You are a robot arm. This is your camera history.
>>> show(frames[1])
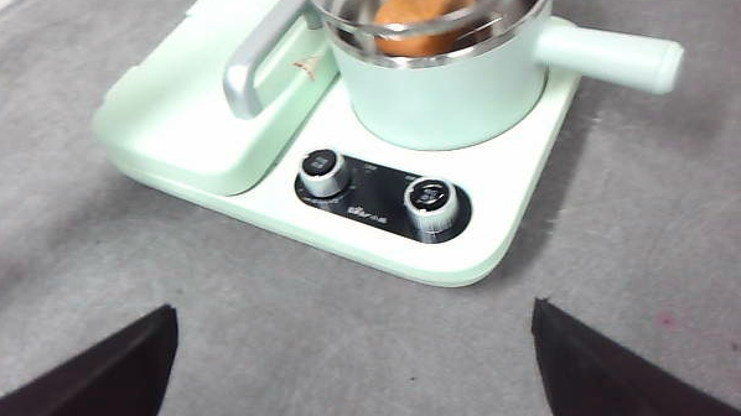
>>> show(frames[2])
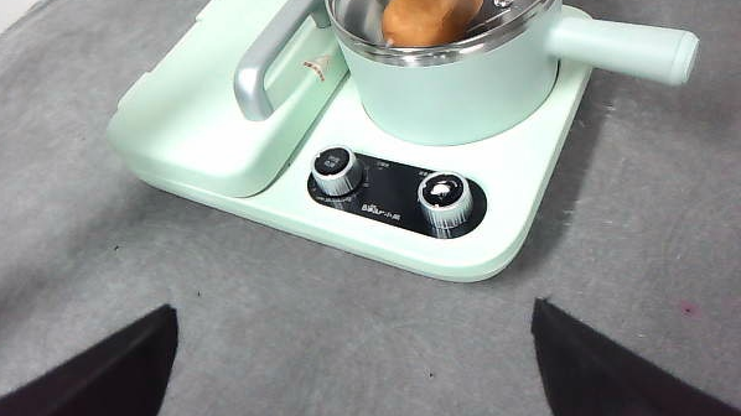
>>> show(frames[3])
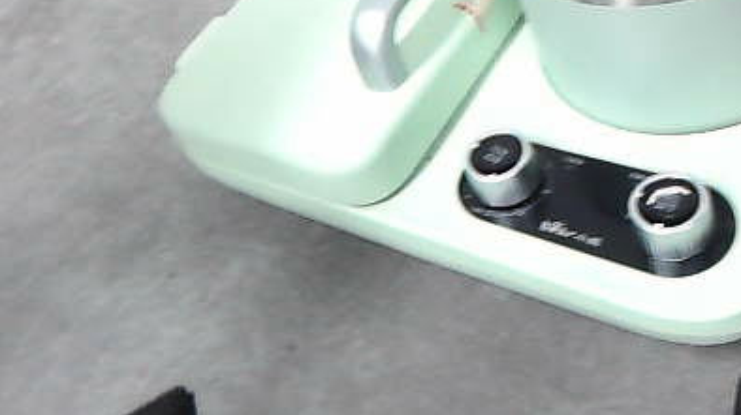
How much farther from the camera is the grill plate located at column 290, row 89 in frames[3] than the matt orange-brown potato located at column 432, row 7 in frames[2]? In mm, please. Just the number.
79
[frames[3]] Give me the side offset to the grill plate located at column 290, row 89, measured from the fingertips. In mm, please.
left 93
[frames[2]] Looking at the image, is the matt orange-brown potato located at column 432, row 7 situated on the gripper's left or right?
right
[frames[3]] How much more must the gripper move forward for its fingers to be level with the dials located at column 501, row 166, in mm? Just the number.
270
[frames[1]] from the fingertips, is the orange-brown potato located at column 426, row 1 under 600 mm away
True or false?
true
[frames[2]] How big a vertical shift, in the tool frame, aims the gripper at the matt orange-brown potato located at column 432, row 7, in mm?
up 50
